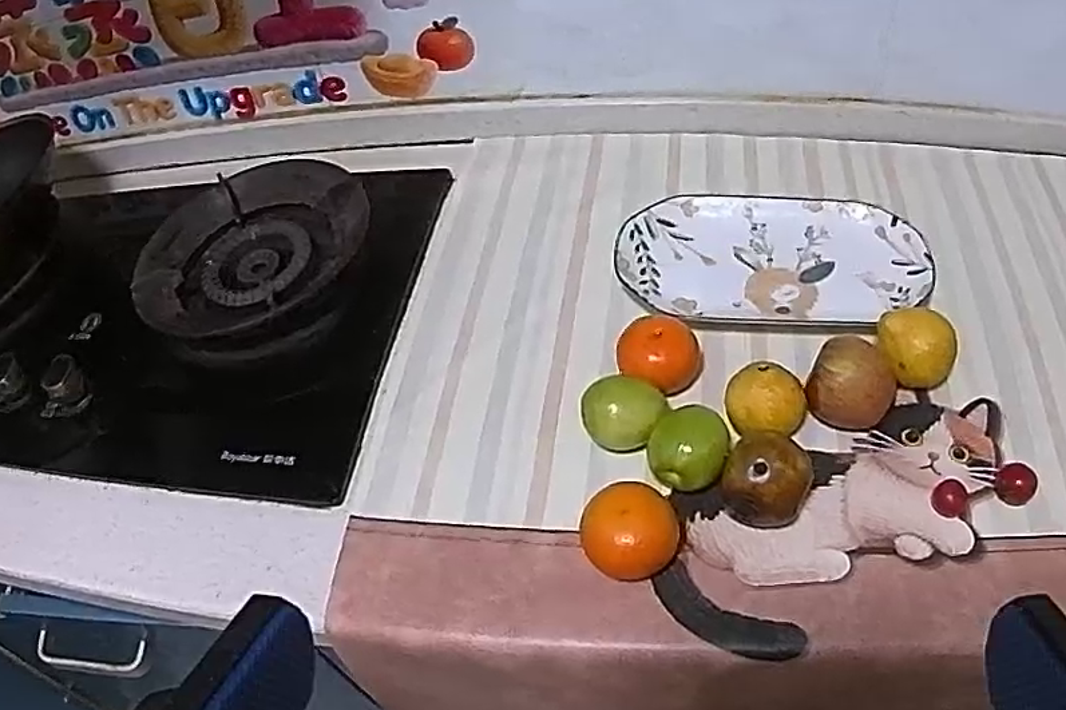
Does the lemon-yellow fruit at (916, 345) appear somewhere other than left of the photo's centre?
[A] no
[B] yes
B
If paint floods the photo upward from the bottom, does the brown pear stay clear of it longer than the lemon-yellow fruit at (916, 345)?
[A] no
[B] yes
A
